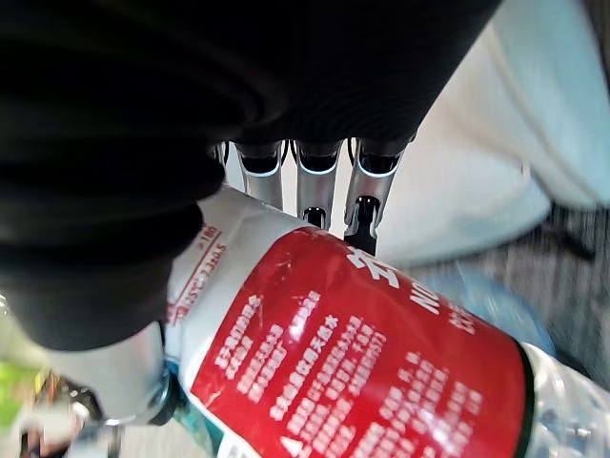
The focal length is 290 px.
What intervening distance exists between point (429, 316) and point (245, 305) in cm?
5.1

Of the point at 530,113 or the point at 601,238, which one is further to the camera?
the point at 601,238

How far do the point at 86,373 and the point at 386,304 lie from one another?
0.07 meters

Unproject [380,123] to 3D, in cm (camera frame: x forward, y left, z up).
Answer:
(7.3, -2.1, 3.0)

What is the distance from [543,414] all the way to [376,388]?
0.04 m

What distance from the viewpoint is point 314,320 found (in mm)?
74

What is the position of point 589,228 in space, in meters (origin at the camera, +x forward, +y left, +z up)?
(0.482, -0.496, 0.022)

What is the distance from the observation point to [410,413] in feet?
0.22

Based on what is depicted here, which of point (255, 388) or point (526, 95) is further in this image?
point (526, 95)

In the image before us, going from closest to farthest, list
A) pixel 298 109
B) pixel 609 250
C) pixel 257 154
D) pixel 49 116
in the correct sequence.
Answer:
pixel 49 116 < pixel 298 109 < pixel 257 154 < pixel 609 250

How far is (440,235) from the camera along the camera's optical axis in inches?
14.77

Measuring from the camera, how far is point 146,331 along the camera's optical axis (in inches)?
2.70

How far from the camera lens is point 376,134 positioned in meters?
0.08

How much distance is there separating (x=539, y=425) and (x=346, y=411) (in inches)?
1.80

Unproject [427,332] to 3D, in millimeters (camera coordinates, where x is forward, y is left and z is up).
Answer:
(77, -35, -24)

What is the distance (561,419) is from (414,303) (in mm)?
42

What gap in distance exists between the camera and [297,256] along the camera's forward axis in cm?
8.4

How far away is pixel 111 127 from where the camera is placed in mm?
39

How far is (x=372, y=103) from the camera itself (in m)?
0.07

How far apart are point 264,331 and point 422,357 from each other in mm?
40

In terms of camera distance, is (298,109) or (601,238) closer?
(298,109)

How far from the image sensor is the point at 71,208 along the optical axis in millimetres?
43

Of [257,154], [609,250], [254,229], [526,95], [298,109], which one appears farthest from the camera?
[609,250]
